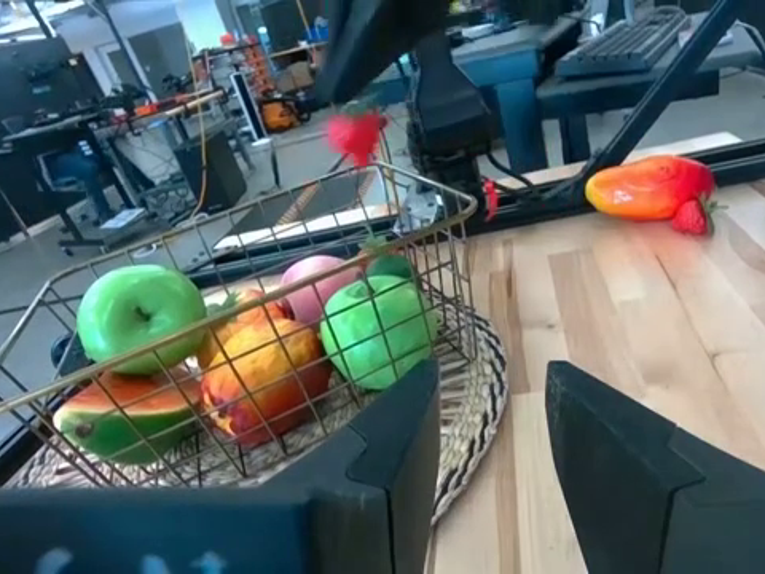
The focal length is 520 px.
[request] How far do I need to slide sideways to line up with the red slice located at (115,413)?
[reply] 20.6 centimeters left.
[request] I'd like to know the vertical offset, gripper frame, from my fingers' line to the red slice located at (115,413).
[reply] 11.4 centimeters down.
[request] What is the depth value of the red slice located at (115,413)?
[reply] 30.1 centimeters.
